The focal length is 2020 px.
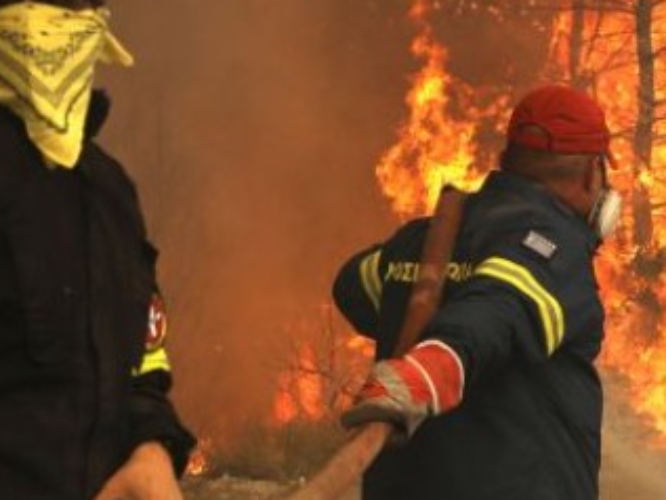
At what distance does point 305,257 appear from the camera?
85.3 ft

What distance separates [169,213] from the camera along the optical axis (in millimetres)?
24922

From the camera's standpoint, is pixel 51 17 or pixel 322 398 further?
pixel 322 398

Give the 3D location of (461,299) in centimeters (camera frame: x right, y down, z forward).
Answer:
(27, 10, 431)

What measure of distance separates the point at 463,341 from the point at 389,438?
0.96 feet

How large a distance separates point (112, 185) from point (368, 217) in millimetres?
22777

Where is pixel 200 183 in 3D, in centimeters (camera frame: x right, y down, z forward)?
(-166, -83, 2538)

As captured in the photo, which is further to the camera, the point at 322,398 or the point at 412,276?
the point at 322,398

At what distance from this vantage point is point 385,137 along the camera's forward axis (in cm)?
2586

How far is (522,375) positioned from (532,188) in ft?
1.49

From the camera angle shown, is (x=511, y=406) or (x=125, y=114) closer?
(x=511, y=406)

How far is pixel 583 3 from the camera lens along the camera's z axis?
2526 centimetres

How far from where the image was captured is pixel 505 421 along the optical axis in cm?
449

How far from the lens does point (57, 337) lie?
3.21 m

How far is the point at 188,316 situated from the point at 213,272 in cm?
69

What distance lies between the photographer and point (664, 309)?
25195 millimetres

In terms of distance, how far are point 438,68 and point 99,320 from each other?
22.3m

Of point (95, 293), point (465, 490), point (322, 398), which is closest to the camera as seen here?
point (95, 293)

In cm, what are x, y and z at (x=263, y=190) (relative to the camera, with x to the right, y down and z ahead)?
(-89, -77, 2595)

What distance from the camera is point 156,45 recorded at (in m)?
25.9

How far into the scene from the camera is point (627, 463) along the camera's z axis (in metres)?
15.9

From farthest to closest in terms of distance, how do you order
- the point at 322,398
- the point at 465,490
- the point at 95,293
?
the point at 322,398 → the point at 465,490 → the point at 95,293

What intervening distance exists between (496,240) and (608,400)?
18.2 meters
